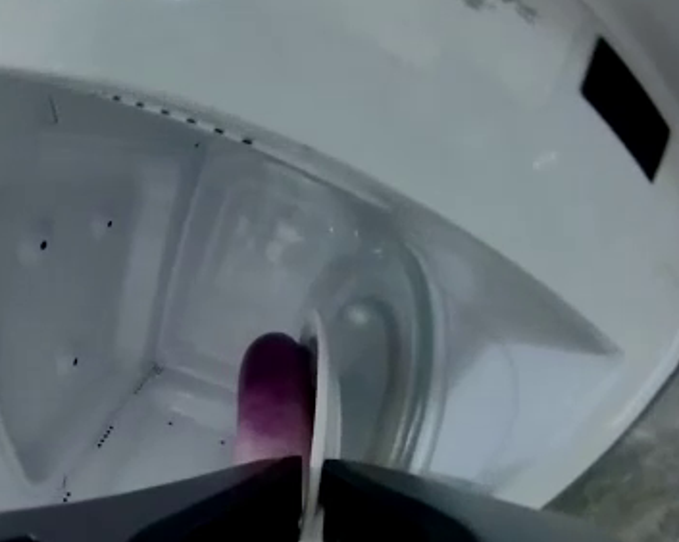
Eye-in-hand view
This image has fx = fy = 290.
Report the depth value at the surface at (179, 275).
(a) 17.1 centimetres
(b) 28.0 centimetres
(c) 10.5 centimetres
(d) 6.4 centimetres
Answer:
b
Guess how far the surface at (216, 160) is from the lens.
(a) 14.0 centimetres
(b) 25.3 centimetres
Answer:
b
The surface at (189, 220) — depth?
(a) 55.9 centimetres
(b) 18.3 centimetres
(c) 38.6 centimetres
(d) 26.6 centimetres
Answer:
d
